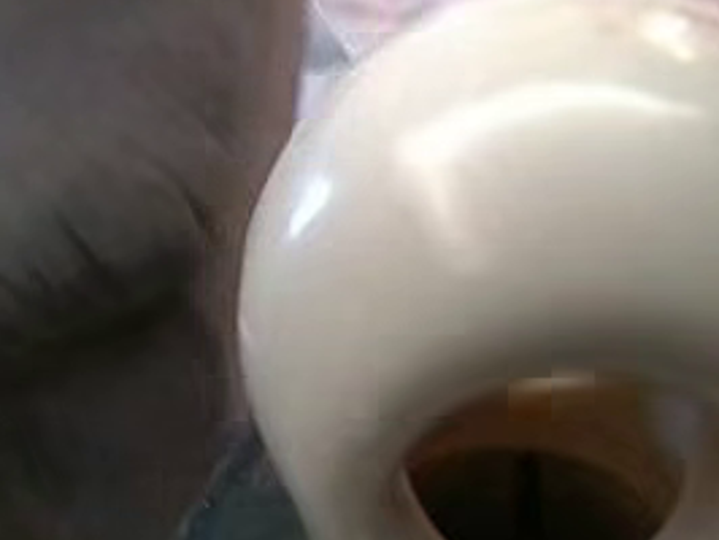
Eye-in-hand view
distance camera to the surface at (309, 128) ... 0.062 meters.
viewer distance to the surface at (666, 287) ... 0.053 meters.
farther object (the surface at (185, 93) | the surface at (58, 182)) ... The surface at (185, 93).
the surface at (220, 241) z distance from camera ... 0.634 meters.
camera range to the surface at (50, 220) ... 0.578 meters.
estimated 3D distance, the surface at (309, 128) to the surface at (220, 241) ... 0.577 meters.
